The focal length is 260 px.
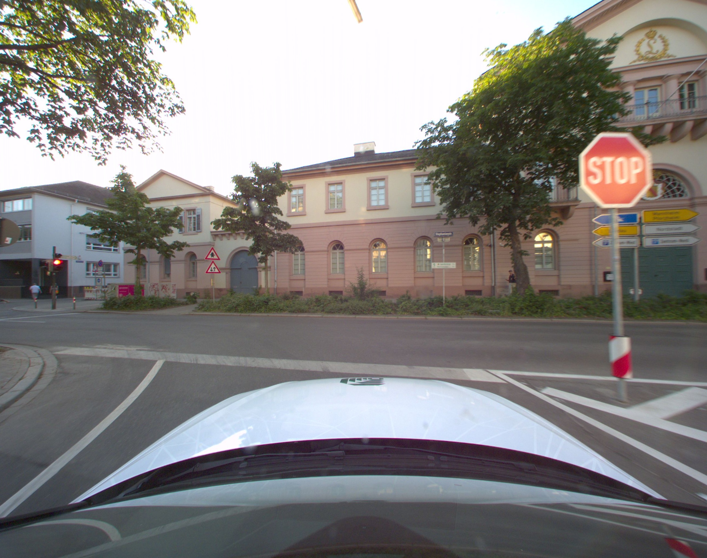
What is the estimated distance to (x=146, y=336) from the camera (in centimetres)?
723

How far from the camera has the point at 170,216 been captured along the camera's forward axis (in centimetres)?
1667

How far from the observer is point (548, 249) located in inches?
628

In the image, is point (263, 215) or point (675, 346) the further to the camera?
point (263, 215)

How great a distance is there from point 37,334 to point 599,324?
1730 cm

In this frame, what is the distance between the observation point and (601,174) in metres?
3.25

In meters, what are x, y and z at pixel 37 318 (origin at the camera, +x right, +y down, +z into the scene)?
(-14.53, 1.83, 11.99)

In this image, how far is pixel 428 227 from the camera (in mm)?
17618

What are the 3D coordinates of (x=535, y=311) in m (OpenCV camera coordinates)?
(7.07, 1.34, 10.59)

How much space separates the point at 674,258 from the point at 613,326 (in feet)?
40.2

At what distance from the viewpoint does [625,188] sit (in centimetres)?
326

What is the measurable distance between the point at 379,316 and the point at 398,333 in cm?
411

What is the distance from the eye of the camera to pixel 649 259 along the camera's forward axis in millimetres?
14981

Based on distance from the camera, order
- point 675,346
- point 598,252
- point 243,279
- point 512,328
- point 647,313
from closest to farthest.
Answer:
1. point 675,346
2. point 512,328
3. point 647,313
4. point 598,252
5. point 243,279

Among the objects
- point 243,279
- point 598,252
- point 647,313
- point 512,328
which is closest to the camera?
point 512,328

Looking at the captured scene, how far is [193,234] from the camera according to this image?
21.9 m

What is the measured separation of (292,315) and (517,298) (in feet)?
32.1

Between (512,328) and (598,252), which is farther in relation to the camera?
(598,252)

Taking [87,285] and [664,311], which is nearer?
[664,311]

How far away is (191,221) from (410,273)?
18645 mm

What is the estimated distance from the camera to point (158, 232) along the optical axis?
15.5 meters

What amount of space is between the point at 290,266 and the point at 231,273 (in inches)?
217

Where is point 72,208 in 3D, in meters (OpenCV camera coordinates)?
(-31.13, -7.47, 28.85)
